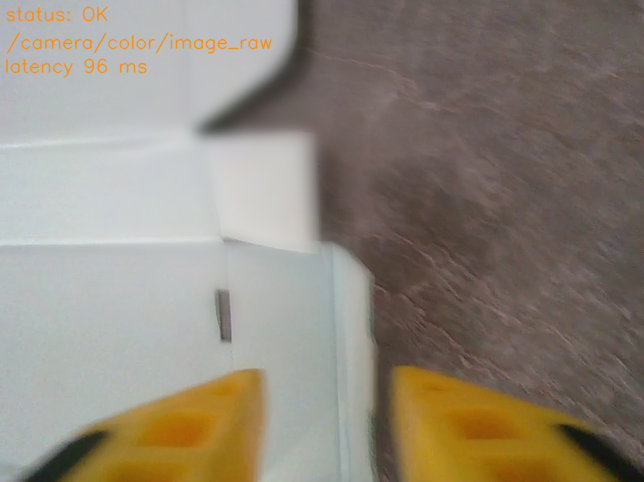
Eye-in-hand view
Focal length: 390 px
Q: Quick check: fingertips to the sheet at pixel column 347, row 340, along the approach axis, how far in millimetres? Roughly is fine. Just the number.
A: 41
